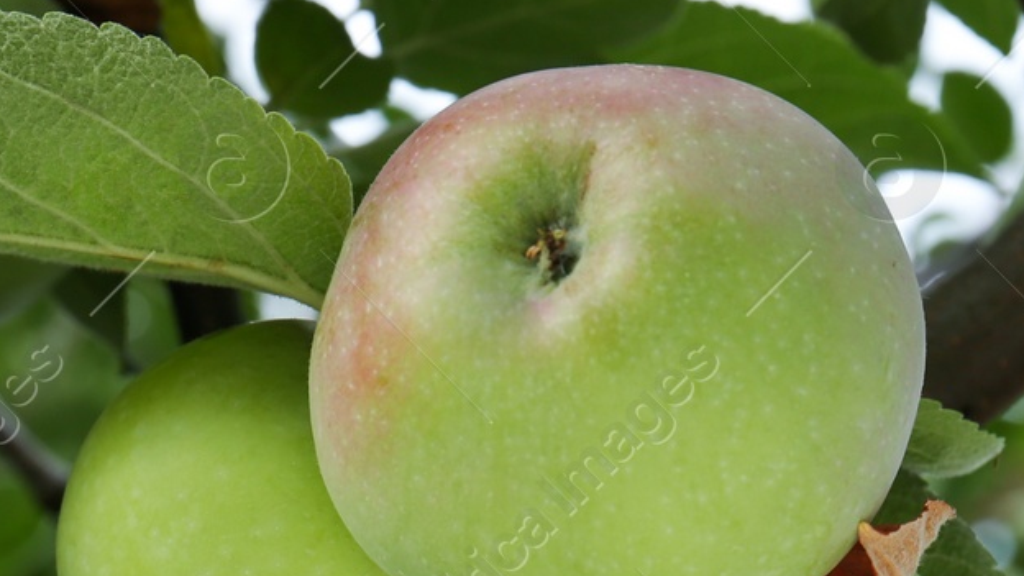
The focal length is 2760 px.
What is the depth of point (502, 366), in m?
0.282
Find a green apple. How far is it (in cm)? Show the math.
Position in the image: (616, 355)
Opposite edges: (322, 460), (905, 250)
Apparent span = sqrt((905 - 322)^2 + (460 - 250)^2) = 620 px
Real span ≈ 6.4 cm
Distance from the camera = focal length * real span / apparent span = 2760 * 6.4 / 620 = 28.5 cm
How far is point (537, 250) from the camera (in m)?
0.292
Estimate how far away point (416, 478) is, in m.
0.287
